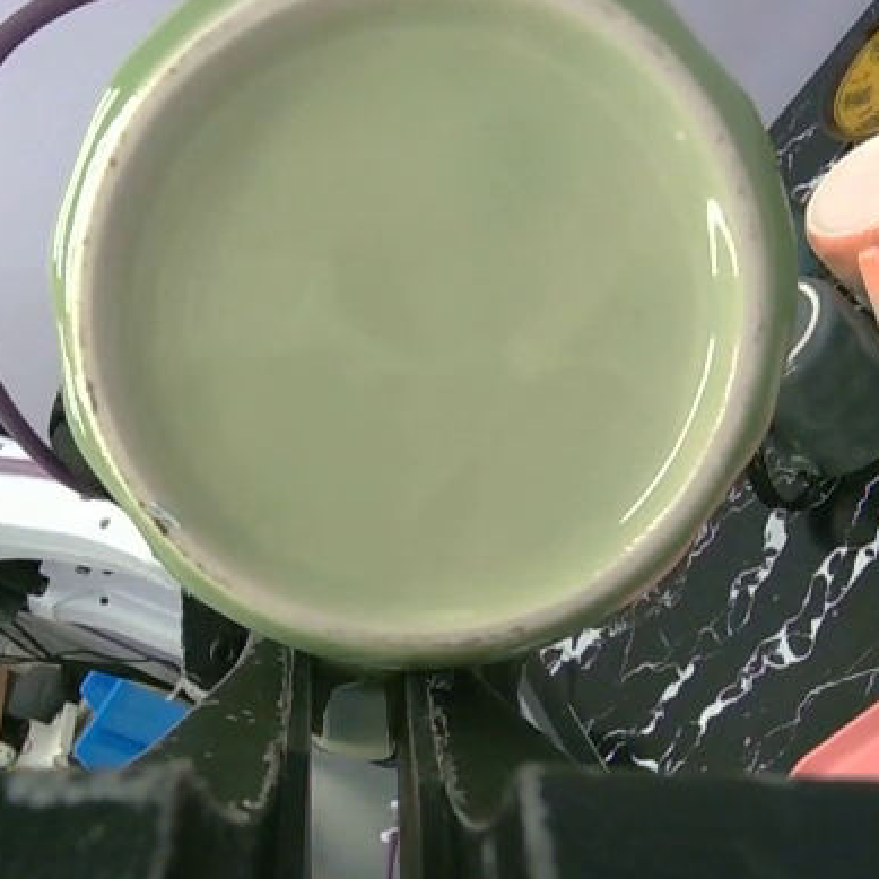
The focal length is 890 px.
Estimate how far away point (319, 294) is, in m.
0.09
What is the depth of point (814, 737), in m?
0.45
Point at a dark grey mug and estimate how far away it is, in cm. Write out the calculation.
Pixel: (848, 403)
Endpoints: (819, 497), (866, 318)
Span in pixels = sqrt((866 - 819)^2 + (497 - 318)^2) = 185 px
Real span ≈ 10.7 cm
Distance from the camera = focal length * real span / span in pixels = 890 * 10.7 / 185 = 51.5 cm
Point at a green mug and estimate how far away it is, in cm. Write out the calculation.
Pixel: (425, 247)
Endpoints: (57, 305), (792, 305)
Span in pixels = 792 - 57 = 735 px
Real span ≈ 7.4 cm
Distance from the camera = focal length * real span / span in pixels = 890 * 7.4 / 735 = 9.0 cm
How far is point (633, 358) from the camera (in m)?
0.09
